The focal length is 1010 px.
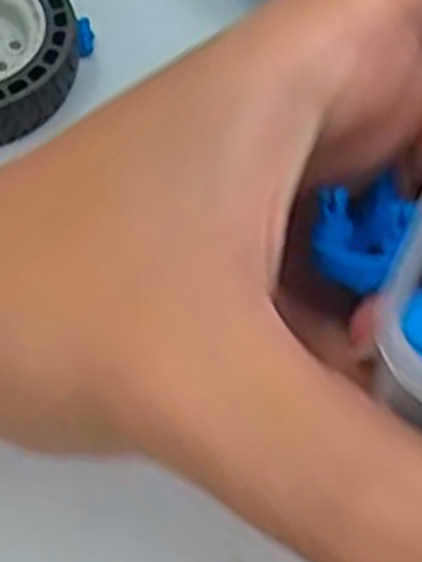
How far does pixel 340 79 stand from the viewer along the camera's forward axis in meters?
0.14

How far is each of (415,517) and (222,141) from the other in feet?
0.19

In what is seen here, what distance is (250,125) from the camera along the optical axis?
13.9cm

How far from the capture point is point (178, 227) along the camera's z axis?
0.451 ft

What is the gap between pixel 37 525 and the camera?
0.23 metres

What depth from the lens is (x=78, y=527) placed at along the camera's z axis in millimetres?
235

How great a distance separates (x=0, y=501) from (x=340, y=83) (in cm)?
14.2

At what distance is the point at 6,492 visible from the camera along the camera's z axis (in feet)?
0.78

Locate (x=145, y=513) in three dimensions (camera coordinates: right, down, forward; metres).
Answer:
(-0.016, 0.054, 0.238)

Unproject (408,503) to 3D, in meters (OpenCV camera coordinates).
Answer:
(0.020, 0.023, 0.107)

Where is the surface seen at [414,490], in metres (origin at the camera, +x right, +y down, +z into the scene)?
(0.021, 0.022, 0.107)

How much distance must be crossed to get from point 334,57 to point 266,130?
1.4 centimetres

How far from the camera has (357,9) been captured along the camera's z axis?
141 millimetres

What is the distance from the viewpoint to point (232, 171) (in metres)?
0.14

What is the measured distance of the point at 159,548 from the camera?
23.5 centimetres

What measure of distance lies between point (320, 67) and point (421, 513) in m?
0.06
